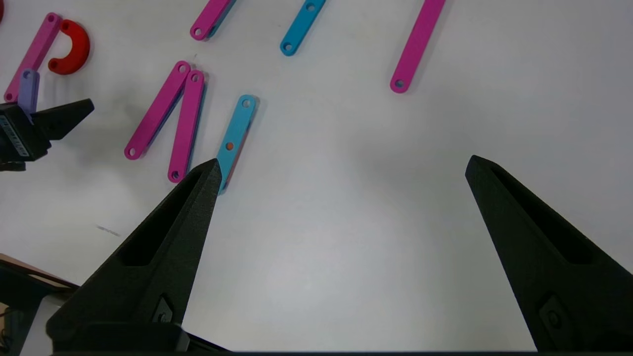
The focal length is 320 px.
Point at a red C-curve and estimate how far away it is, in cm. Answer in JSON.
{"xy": [74, 47], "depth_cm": 39.2}
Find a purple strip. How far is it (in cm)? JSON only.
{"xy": [27, 89], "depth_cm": 33.0}
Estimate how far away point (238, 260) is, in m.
0.352
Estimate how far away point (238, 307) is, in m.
0.349
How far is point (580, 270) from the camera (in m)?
0.074
